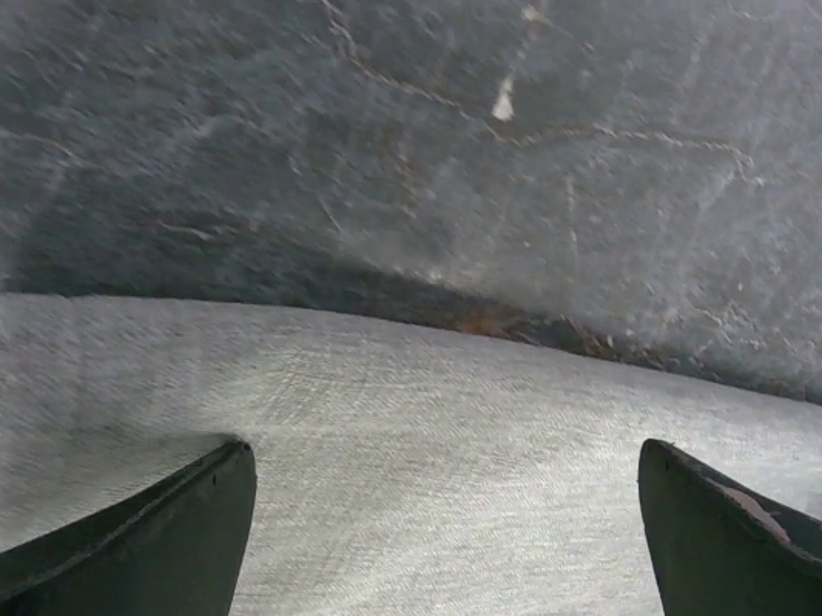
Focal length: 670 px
What distance along the pointing axis separates the jaws from the cloth at (x=448, y=610)? [centimeters]
-> 0.9 centimeters
